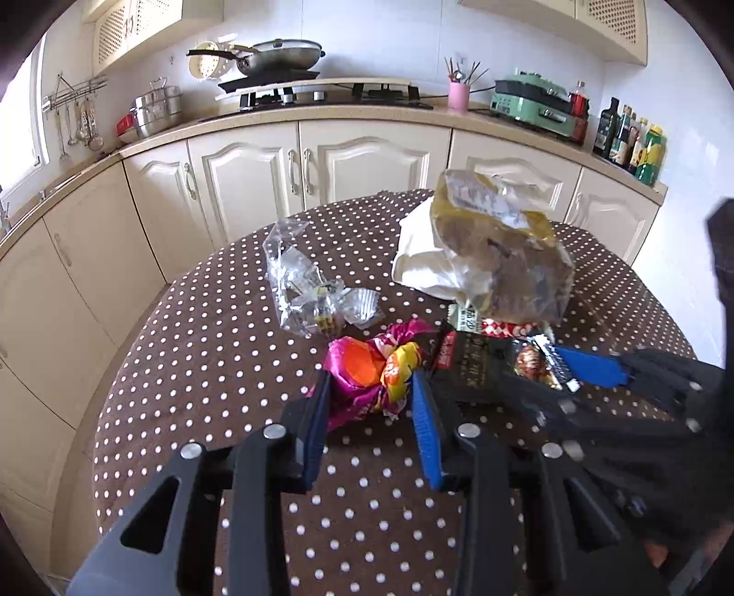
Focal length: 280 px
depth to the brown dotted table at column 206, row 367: 15.3 cm
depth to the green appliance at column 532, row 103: 57.2 cm
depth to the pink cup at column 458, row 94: 79.9 cm
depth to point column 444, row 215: 14.8 cm
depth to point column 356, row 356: 12.4 cm
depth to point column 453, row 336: 16.2 cm
